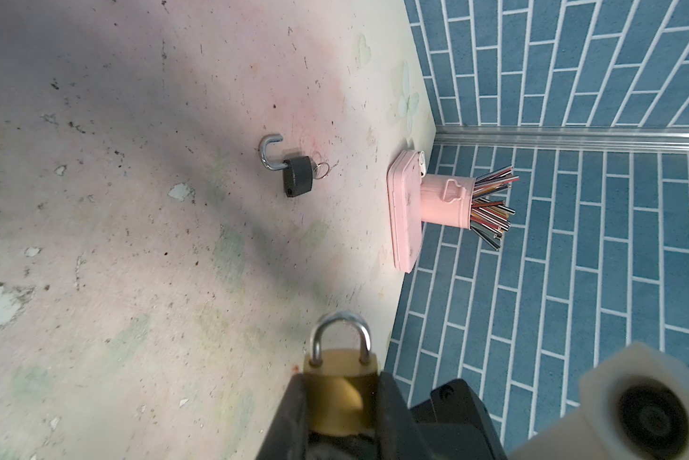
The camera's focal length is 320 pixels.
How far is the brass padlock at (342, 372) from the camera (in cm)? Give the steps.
Physical size ~ 2.0 cm
Edge pixels: (304, 374), (377, 372)
Apparent size = sqrt((377 - 304)**2 + (374 - 372)**2) = 73 px
Distance from the camera = focal length * physical size / apparent size = 320 * 2.0 / 73 = 8.8 cm
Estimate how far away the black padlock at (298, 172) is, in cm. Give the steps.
Physical size ~ 3.2 cm
Edge pixels: (297, 157), (300, 194)
Apparent size = sqrt((300 - 297)**2 + (194 - 157)**2) = 37 px
Distance from the camera = focal length * physical size / apparent size = 320 * 3.2 / 37 = 27.7 cm
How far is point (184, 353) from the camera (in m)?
0.217
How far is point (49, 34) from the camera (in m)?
0.139
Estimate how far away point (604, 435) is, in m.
0.108
